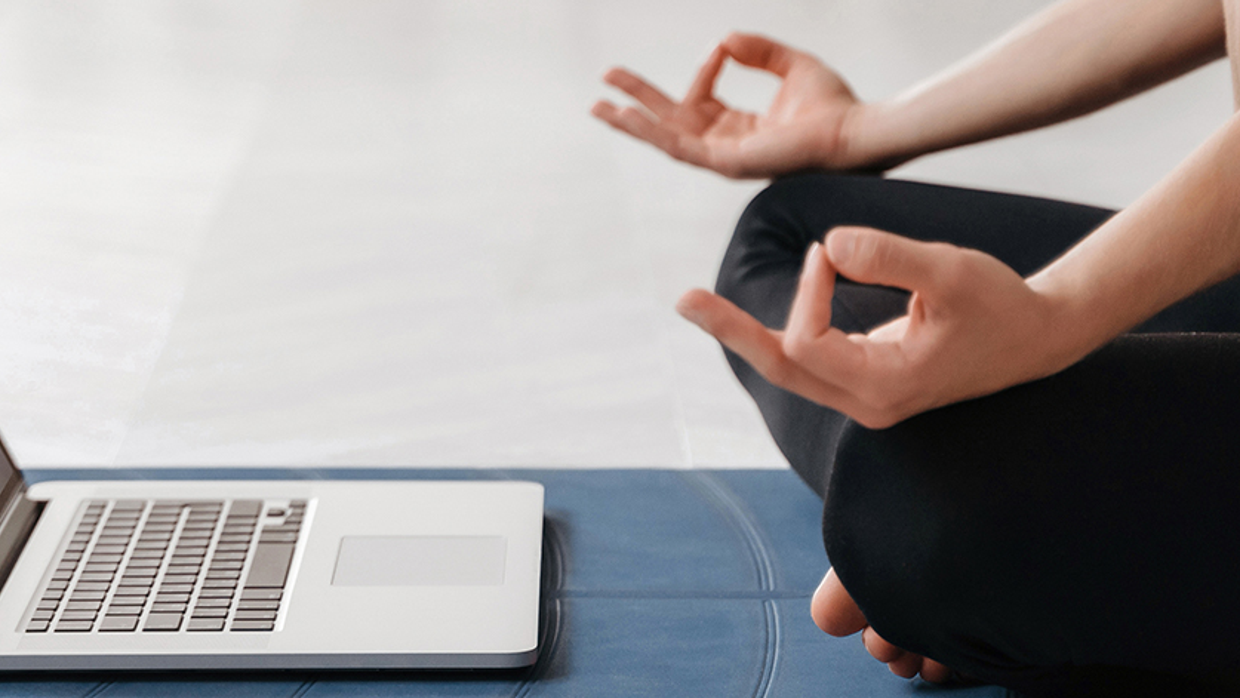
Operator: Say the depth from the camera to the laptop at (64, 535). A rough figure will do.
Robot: 908mm.
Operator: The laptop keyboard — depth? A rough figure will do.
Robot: 874mm.
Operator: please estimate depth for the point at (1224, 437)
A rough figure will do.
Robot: 684mm.
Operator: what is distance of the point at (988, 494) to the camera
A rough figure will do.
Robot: 678mm.
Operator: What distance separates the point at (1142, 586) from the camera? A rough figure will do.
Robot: 696mm.
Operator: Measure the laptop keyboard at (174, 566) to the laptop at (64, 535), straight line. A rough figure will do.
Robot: 68mm.
